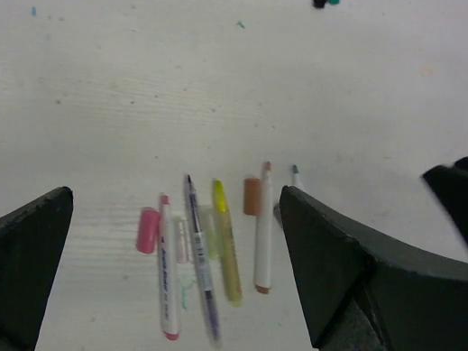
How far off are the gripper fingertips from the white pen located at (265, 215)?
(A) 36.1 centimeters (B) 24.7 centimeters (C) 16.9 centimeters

(C) 16.9 centimeters

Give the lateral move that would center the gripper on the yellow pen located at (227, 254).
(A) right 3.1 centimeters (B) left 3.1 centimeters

(A) right 3.1 centimeters

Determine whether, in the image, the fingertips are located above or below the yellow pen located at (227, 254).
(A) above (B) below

(A) above

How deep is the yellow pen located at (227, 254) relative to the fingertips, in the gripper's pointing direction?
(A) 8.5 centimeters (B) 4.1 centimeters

(B) 4.1 centimeters

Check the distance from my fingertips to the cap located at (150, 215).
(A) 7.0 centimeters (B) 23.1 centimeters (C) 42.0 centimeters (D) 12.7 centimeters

(D) 12.7 centimeters

